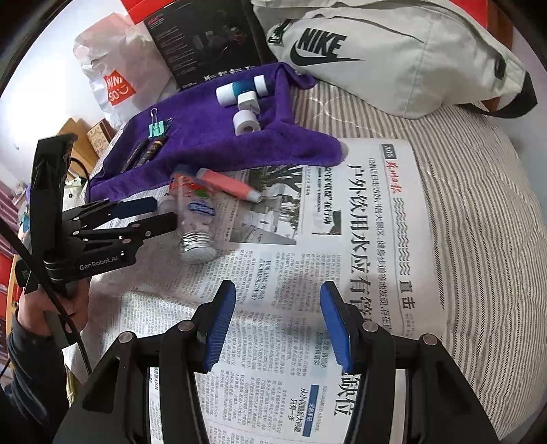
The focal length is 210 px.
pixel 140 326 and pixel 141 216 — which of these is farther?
pixel 141 216

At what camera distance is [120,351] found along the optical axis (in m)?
0.053

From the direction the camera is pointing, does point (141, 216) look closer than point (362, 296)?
No

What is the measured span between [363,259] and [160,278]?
0.609 ft

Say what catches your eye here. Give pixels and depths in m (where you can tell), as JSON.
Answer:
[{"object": "bottle", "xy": [195, 212], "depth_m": 0.171}, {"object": "newspaper", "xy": [342, 239], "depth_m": 0.161}, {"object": "white shopping bag", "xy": [113, 79]}, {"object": "striped bedding", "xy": [479, 205]}]

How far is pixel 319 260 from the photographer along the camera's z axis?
6.24 inches

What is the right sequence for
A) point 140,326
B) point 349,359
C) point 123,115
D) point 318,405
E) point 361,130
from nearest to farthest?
point 349,359 < point 318,405 < point 140,326 < point 361,130 < point 123,115

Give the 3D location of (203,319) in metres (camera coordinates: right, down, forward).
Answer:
(-0.032, 0.037, 0.081)

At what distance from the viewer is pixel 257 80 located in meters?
0.247

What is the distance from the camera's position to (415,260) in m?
0.139

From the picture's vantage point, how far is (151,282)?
7.12 inches

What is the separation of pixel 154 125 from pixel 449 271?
1.498 ft

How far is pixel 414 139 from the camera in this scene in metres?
0.192

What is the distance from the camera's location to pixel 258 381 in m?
0.125

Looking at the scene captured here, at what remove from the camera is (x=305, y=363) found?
4.90 inches

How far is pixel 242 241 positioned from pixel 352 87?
0.249m

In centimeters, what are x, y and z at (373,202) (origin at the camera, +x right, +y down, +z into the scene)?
(8.2, -2.6, 16.7)

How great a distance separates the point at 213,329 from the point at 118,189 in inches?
11.11
